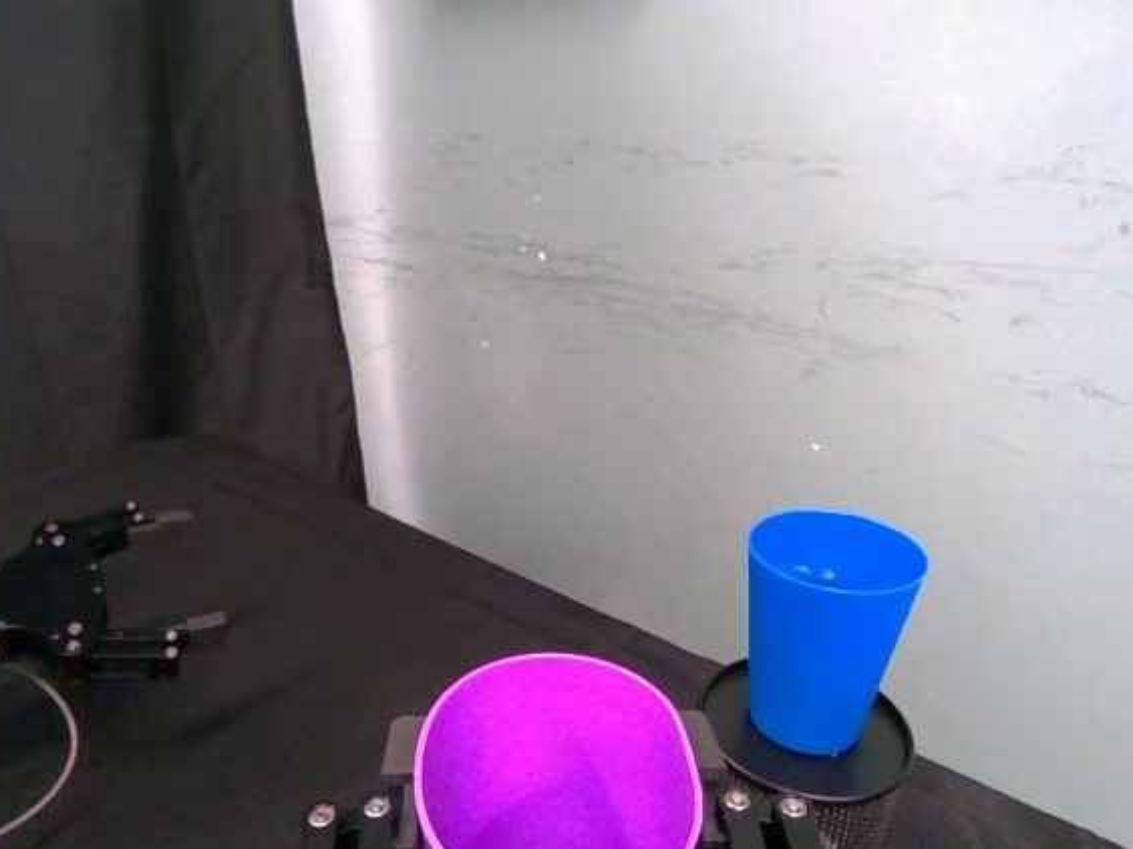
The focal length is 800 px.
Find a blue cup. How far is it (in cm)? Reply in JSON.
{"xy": [807, 552], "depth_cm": 32.7}
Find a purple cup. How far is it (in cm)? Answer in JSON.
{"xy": [558, 773], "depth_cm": 16.8}
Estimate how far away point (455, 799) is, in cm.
16.2
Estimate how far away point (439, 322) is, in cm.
99.7
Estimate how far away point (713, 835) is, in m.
0.14
